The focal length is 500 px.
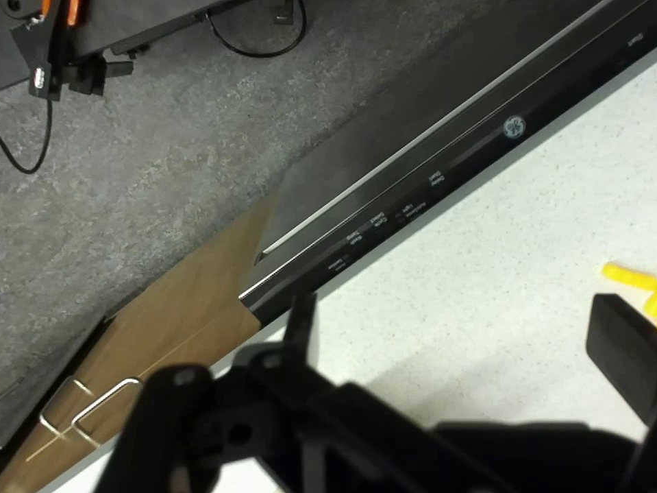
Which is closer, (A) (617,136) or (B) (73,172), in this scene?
(A) (617,136)

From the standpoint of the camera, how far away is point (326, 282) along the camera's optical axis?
1.663ft

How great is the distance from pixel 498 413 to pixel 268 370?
0.47 metres

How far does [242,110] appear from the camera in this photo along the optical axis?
1249 mm

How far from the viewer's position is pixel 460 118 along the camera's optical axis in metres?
0.53

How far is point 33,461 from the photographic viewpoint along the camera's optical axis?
679 mm

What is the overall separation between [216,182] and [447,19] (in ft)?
2.28

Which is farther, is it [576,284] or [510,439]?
[576,284]

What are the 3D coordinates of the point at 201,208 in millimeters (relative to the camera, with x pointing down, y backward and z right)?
(-100, -1329, -331)

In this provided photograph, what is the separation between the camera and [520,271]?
0.45 m

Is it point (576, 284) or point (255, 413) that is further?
point (576, 284)

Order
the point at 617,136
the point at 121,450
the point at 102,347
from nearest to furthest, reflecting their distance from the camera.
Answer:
the point at 121,450
the point at 617,136
the point at 102,347

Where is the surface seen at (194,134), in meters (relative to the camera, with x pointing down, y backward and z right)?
(-0.277, -1.264, -0.330)

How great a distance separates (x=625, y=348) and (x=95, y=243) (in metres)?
1.40

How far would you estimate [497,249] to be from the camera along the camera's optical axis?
0.45 metres

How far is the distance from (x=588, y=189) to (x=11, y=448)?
2.823 feet

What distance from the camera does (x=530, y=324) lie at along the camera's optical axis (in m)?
0.48

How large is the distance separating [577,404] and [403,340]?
0.21 meters

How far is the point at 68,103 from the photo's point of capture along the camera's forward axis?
4.020 ft

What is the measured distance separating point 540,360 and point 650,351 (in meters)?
0.40

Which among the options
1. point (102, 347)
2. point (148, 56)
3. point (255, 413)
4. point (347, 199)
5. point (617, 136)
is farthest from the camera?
point (148, 56)

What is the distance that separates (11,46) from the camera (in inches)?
20.01

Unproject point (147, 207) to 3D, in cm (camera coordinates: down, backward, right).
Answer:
(-10.1, -132.2, -46.5)
